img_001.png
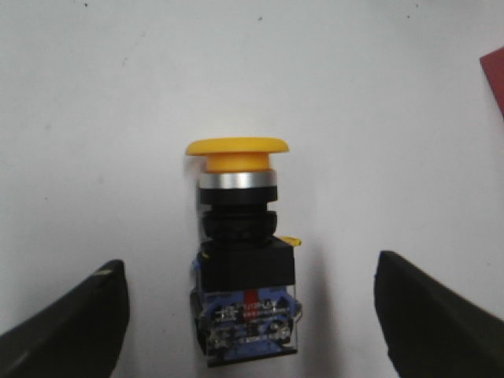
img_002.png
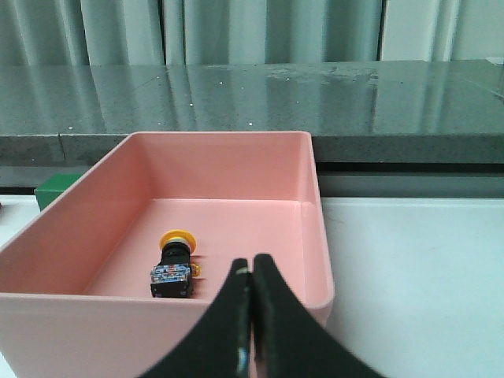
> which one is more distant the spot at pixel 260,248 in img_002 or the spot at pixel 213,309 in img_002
The spot at pixel 260,248 in img_002
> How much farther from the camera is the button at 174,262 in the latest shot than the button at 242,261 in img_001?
10.0 inches
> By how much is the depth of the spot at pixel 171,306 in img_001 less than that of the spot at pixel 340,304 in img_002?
8.6 inches
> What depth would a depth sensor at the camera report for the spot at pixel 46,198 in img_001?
5.2 inches
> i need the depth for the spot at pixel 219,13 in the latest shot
43.1 inches
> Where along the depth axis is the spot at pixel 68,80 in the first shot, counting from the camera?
5.4 inches
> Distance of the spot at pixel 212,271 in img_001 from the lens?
4.7 inches
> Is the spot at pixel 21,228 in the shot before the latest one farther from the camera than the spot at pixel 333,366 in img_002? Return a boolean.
True
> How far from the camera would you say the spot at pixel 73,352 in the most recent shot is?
10.2 inches
